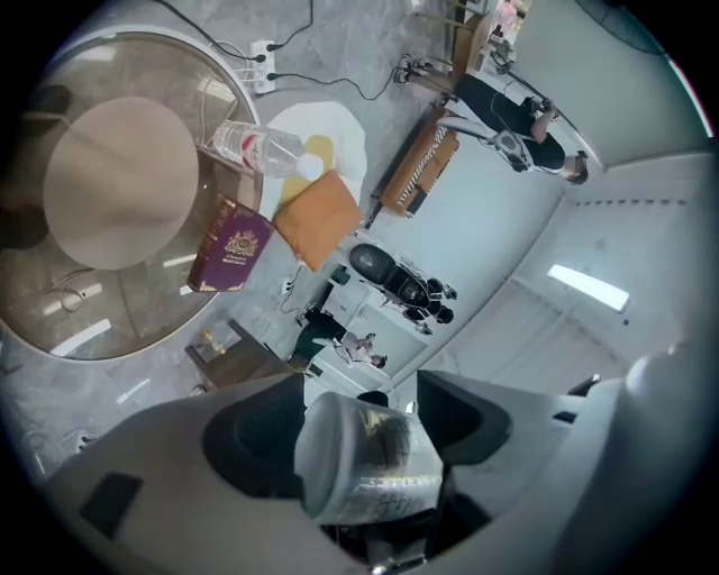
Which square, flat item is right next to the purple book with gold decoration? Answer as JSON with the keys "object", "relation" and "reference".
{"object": "orange-brown square item", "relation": "next to", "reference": "purple book"}
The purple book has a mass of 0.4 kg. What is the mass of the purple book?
0.4 kg
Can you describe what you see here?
A gripper holds a pale cylindrical object in a room with a round glass table, a clear plastic bottle, a purple book and an orange-brown square item, with people and furniture in the background.
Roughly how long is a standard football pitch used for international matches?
About 100 to 110 metres
When you look at this picture and think about how far things are from the camera, which would you say is nearer, the maroon booklet at (x=229, y=245) or the orange cushion at (x=318, y=215)?
The maroon booklet
